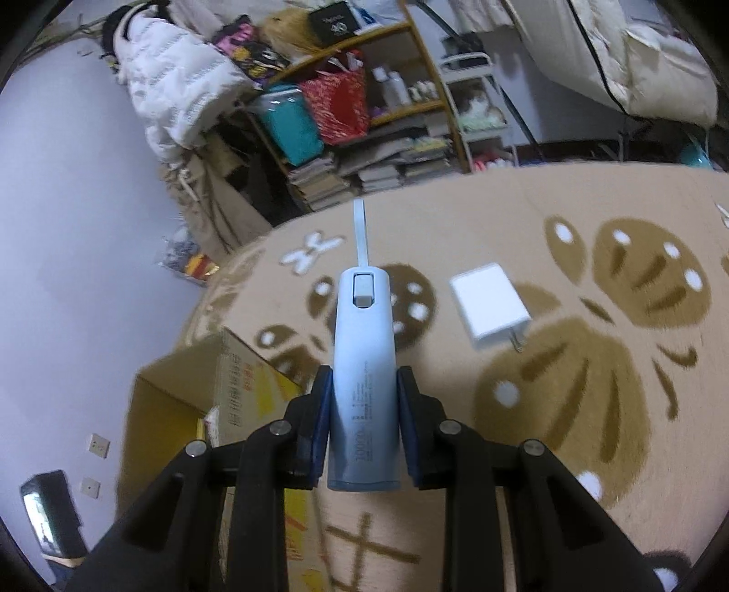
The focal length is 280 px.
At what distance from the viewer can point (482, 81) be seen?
80.3 cm

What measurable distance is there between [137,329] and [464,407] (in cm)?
123.8

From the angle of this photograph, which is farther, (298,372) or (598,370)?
(298,372)

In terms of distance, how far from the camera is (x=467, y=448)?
0.07m

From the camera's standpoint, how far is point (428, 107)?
2.548 ft

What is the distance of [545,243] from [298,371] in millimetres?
292

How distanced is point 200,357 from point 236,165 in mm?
1033

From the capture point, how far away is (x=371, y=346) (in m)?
0.12

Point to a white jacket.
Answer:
(173, 77)

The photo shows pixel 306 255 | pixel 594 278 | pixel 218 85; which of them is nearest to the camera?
pixel 594 278

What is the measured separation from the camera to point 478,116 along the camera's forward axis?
76.2cm

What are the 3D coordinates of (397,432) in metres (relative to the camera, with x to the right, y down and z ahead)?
(0.013, 0.049, 0.098)

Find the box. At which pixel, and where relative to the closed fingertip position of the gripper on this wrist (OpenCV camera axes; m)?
(182, 410), offset (-0.200, 0.081, 0.117)

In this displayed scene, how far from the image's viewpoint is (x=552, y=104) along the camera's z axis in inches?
31.75

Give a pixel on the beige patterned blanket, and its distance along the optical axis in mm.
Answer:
[569,364], 172 mm

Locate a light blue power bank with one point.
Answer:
[363, 378]

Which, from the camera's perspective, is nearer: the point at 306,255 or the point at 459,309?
the point at 459,309

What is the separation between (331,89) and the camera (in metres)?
0.69

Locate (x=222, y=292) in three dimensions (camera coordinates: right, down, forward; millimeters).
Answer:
(-271, -20, 494)

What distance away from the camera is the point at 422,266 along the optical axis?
298mm

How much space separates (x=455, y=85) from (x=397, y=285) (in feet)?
3.20

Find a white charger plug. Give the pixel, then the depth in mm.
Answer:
[490,305], 210 mm
